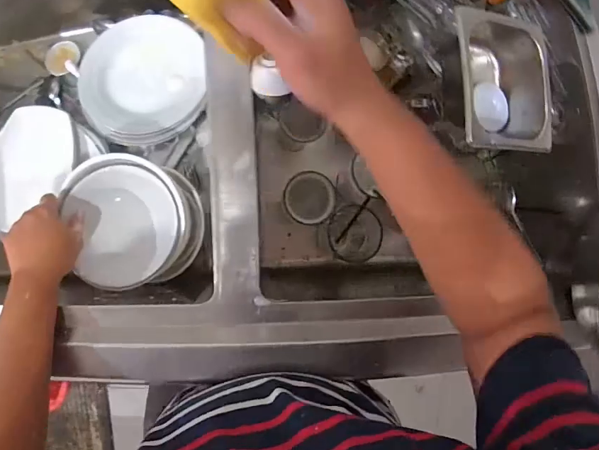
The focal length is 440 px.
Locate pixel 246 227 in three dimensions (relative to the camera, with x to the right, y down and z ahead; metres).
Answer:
(-0.056, 0.003, 0.455)

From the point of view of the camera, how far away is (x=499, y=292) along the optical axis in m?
0.310

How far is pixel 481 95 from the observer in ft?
1.985

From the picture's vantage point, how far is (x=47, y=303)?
1.322ft

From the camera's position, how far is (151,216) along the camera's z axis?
1.891 feet

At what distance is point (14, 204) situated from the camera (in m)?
0.619

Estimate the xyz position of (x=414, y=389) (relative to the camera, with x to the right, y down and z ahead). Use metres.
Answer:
(0.440, 0.572, 1.469)

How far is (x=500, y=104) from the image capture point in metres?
0.602

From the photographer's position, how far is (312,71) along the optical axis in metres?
0.273

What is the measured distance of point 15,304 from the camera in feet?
1.248

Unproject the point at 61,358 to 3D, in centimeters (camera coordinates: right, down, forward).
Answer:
(-28.1, 16.0, 44.9)

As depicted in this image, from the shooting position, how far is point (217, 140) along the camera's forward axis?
45.7 centimetres
